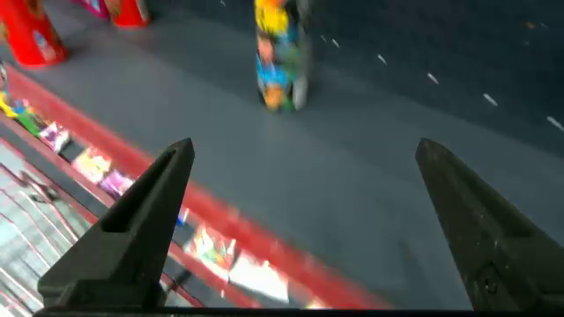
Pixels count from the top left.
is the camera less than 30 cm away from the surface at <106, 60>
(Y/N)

N

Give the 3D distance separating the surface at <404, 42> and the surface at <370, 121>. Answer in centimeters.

approx. 11.3 cm

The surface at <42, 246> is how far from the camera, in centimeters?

approx. 118.7 cm

